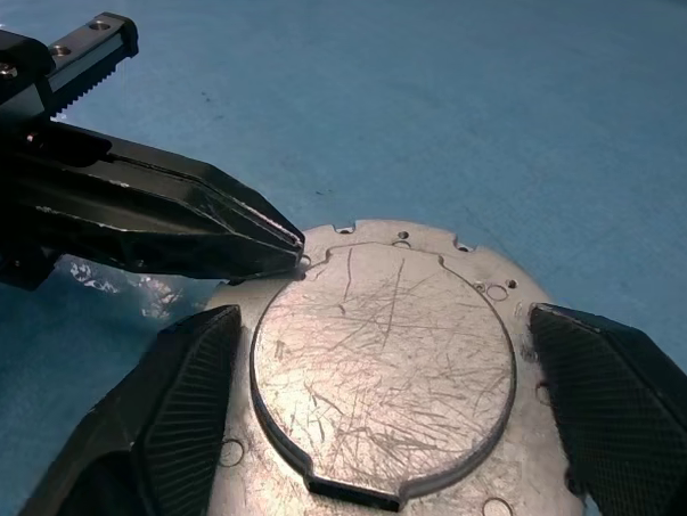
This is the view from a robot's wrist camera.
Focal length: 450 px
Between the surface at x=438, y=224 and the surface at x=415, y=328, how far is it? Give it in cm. 9.3 centimetres
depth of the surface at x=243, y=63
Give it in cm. 25.8 centimetres
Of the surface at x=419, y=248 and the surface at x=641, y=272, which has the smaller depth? The surface at x=419, y=248
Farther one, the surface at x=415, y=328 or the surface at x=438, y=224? The surface at x=438, y=224
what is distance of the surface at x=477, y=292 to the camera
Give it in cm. 10.6 centimetres
